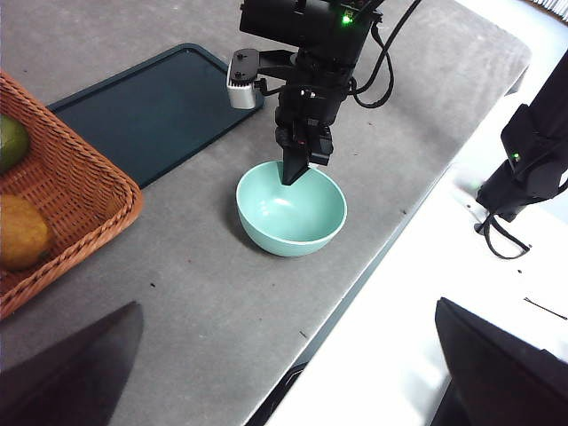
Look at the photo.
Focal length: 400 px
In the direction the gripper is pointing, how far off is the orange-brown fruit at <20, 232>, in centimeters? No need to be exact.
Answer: I'd say 21 cm.
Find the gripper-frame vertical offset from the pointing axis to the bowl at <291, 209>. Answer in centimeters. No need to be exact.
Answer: The gripper's vertical error to the bowl at <291, 209>, expressed in its own frame, is 9 cm down.
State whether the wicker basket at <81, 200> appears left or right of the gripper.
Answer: The wicker basket at <81, 200>? left.
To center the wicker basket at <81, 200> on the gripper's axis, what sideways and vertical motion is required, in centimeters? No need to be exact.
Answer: In the gripper's frame, pointing the fingers straight at the wicker basket at <81, 200> calls for a shift of 22 cm left and 6 cm down.
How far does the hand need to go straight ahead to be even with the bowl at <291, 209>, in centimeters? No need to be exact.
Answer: Estimated 35 cm.
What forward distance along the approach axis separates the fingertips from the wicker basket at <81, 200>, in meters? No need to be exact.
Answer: 0.29 m from the fingertips.
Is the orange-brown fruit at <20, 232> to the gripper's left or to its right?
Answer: Left, I think.
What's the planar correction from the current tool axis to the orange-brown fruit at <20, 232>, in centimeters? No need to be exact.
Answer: The gripper should go 23 cm left and 7 cm down.
